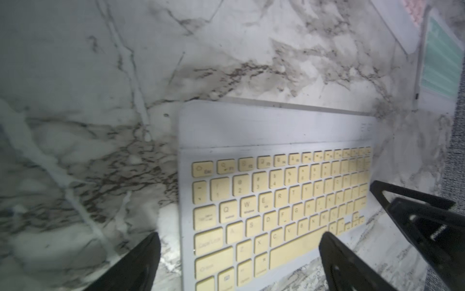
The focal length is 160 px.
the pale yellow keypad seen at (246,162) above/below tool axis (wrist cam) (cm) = up by 2.4
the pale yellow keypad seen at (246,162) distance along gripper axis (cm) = 4.3
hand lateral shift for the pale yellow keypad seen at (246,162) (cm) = right by 0.7
